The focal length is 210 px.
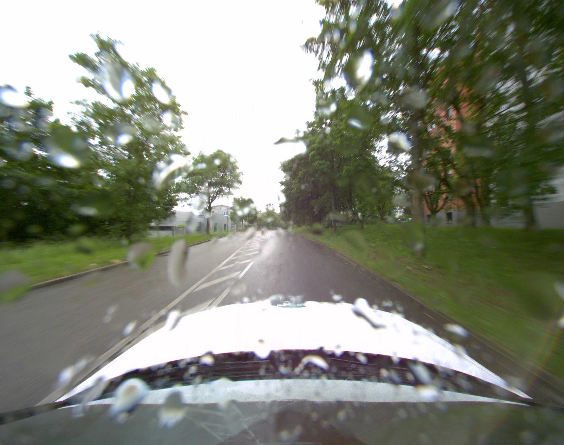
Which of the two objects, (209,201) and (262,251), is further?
(209,201)

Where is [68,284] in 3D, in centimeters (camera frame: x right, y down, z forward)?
(-564, 161, 548)

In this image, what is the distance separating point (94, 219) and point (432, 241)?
2884 cm

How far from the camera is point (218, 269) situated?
6.75 m

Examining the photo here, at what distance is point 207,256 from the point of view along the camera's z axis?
949cm

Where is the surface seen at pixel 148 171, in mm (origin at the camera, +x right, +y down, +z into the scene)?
(-9484, -3352, 14522)

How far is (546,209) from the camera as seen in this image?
19.1 metres

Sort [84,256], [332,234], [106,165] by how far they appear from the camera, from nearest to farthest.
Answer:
[84,256]
[106,165]
[332,234]

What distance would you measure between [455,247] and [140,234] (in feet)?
56.3

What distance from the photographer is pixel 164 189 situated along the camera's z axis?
14.3 metres

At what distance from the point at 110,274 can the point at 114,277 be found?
1.23 feet

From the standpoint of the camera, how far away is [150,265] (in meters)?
7.66

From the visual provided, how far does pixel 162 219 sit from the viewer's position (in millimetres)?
14144

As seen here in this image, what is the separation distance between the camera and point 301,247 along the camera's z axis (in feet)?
41.2

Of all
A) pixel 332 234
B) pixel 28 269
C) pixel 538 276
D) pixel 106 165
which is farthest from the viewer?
pixel 332 234

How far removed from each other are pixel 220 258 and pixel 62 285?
4596mm

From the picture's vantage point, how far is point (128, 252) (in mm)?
9157

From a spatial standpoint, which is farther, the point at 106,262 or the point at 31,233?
the point at 31,233

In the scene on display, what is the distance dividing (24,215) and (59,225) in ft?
7.50

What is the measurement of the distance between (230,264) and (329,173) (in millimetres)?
10577

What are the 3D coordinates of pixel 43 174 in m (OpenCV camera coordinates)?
(-17.93, -3.39, 15.59)

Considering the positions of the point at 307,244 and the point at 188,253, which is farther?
the point at 307,244

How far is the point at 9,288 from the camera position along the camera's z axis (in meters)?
4.84
